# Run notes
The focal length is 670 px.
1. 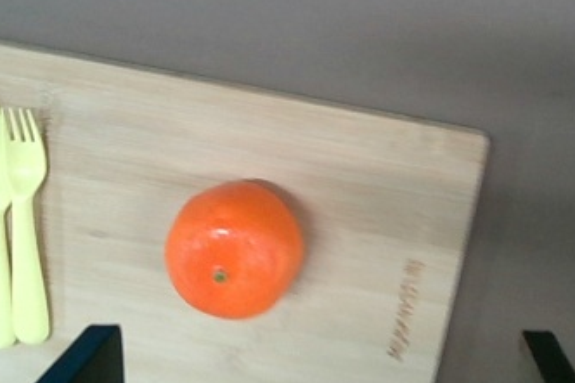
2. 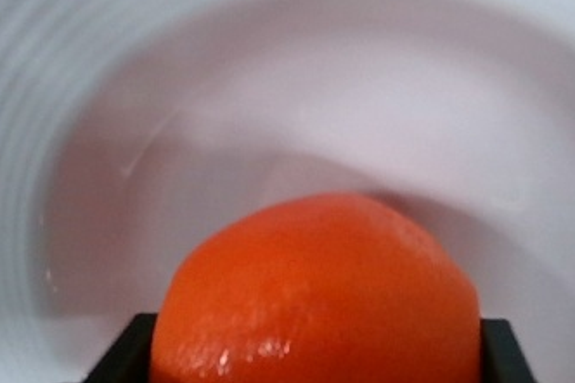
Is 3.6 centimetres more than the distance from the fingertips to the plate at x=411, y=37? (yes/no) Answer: no
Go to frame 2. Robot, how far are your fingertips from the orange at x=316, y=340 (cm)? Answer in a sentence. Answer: I'd put it at 5 centimetres.
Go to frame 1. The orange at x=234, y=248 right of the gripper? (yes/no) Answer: no
